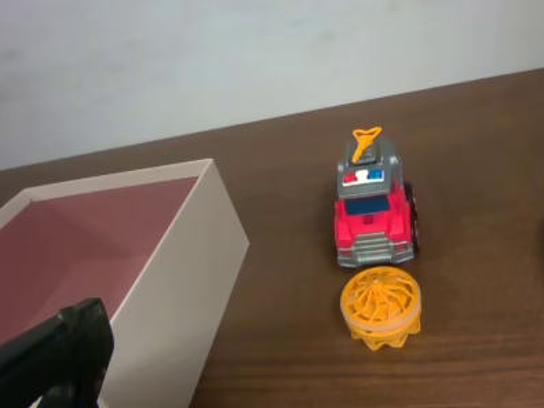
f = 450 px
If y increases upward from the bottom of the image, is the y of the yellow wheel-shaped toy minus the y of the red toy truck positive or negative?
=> negative
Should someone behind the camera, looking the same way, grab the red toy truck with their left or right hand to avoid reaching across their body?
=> right
